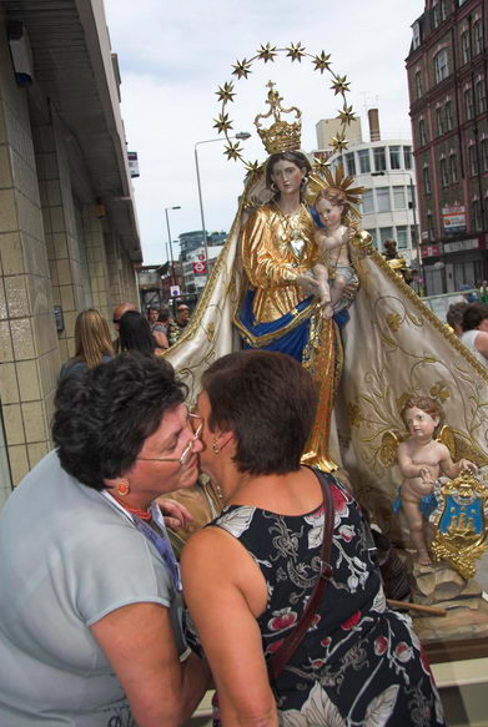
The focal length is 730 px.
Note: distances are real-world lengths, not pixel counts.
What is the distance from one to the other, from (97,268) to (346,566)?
10904 millimetres

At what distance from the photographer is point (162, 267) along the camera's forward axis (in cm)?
4143

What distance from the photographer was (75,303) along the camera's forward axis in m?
6.71

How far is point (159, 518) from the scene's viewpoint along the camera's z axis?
200cm

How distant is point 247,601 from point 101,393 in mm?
555

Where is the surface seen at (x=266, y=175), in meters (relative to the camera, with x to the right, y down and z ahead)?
(0.13, -1.09, 4.26)

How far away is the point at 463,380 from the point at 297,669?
8.67 ft

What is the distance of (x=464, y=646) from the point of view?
10.5 ft

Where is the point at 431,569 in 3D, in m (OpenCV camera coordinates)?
(0.89, 0.98, 3.50)

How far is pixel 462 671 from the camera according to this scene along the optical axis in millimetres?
3101

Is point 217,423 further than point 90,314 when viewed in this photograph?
No

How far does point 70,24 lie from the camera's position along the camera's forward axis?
4839 mm

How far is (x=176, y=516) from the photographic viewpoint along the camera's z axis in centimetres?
232

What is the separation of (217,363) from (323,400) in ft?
8.25

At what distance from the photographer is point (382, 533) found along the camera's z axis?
413cm

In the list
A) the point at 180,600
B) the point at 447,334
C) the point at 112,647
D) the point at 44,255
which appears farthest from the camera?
the point at 44,255

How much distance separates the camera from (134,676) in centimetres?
149

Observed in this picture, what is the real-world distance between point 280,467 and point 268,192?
2931 mm

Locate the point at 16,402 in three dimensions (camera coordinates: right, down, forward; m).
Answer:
(-1.35, 0.23, 4.36)

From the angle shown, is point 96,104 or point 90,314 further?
point 96,104

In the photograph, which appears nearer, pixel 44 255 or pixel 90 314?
pixel 90 314

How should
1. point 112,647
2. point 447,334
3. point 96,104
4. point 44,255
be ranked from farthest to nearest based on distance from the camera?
point 96,104, point 44,255, point 447,334, point 112,647

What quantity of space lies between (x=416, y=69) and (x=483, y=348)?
40.6 metres
